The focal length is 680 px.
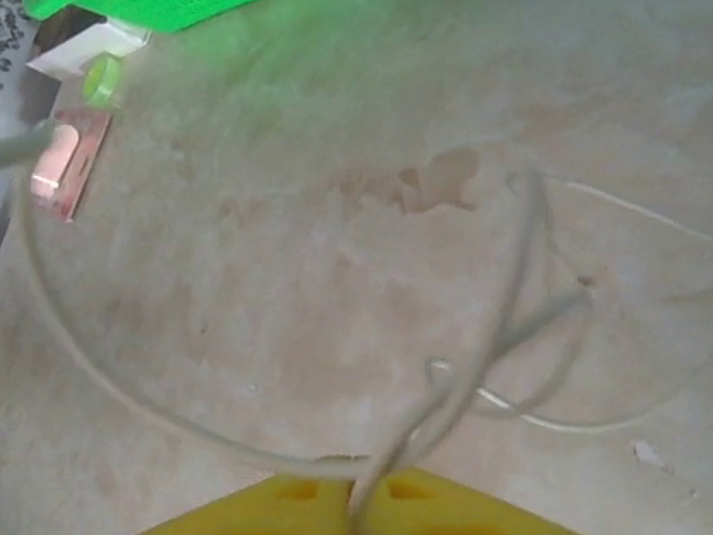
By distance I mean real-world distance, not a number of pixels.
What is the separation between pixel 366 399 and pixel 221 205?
0.538 feet

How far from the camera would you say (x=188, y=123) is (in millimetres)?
437

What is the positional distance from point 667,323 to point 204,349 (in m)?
0.23

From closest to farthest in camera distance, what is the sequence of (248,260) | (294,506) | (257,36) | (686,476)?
(294,506) < (686,476) < (248,260) < (257,36)

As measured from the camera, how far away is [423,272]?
263 millimetres

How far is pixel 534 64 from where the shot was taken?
0.835ft

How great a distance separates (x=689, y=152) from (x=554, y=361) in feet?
0.25

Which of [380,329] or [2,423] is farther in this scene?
[2,423]

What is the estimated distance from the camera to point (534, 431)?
213 mm

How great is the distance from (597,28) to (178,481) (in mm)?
274

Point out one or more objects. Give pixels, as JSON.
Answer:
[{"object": "white cable", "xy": [508, 296]}]

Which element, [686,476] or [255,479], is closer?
[686,476]

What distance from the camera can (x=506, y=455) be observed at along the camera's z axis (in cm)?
21.8

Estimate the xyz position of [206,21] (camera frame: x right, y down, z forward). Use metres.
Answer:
(-0.106, -0.173, 0.462)

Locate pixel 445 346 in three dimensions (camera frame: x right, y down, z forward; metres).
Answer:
(0.032, 0.028, 0.246)

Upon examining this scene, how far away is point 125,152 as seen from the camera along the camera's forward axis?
494 mm

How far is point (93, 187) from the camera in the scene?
1.698 ft

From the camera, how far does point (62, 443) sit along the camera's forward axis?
42.7cm
